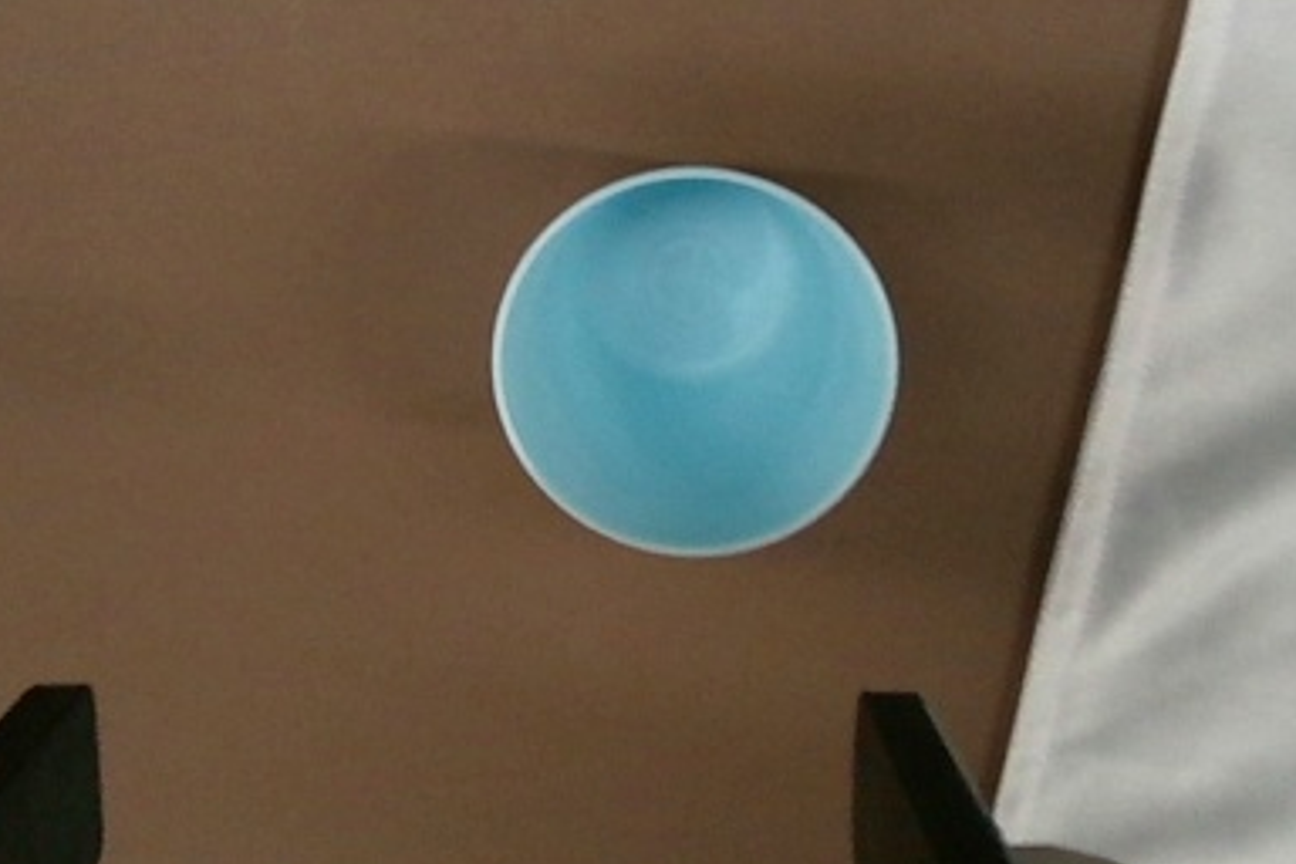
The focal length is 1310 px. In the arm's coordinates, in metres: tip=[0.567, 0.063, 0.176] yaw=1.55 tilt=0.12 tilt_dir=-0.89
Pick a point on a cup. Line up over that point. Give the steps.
Cup: at (693, 329)
Where the gripper would land: (550, 509)
Error right in the picture ≈ 0.029 m
Error up in the picture ≈ 0.019 m
Picture right, in the arm's axes = (cos(yaw), sin(yaw)) = (cos(1.55), sin(1.55)) = (0.021, 1.000)
Picture up, in the arm's axes = (-sin(yaw), cos(yaw)) = (-1.000, 0.021)
Move = error right × picture right + error up × picture up = 0.029 × (0.021, 1.000) + 0.019 × (-1.000, 0.021) = (-0.018, 0.029) m
Goal = tip + move = (0.567, 0.063) + (-0.018, 0.029) = (0.549, 0.092) m
Distance to move = √((-0.018)² + 0.029²) = 0.034 m
Lined up already (within 0.02 m)? 0.034 ≥ 0.02, so no
